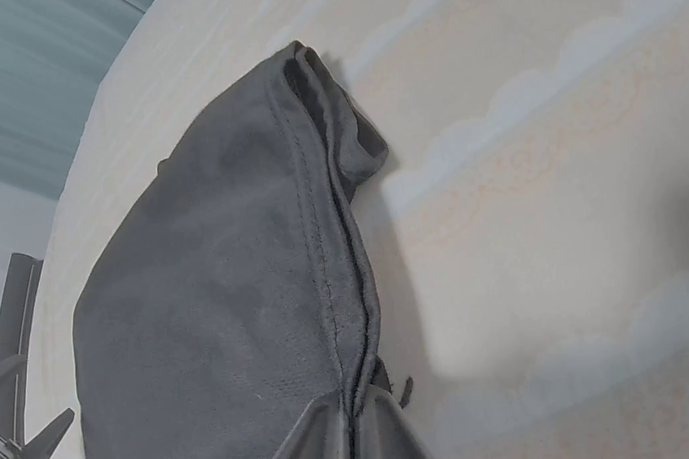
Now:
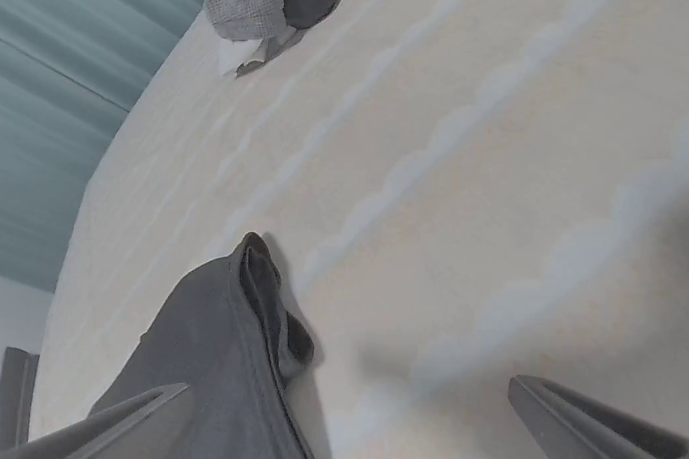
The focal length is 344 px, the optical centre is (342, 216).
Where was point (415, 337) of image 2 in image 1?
[494, 79]
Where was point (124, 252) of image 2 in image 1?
[143, 117]
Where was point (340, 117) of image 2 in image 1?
out of view
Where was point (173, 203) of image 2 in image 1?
[202, 54]
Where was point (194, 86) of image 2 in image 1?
out of view
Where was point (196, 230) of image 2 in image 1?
[230, 64]
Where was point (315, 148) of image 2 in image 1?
out of view
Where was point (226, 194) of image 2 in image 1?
[268, 23]
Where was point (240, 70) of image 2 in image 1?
out of view
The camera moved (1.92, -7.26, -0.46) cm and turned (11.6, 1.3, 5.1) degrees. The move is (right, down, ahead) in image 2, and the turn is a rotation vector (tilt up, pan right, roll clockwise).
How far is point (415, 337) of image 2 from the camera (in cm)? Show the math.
Same point in image 1: (494, 79)
Lens distortion: too large to triangulate
Estimated depth ≈ 12.0 cm
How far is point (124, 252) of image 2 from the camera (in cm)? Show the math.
Same point in image 1: (143, 117)
Lens distortion: too large to triangulate
Estimated depth ≈ 42.5 cm
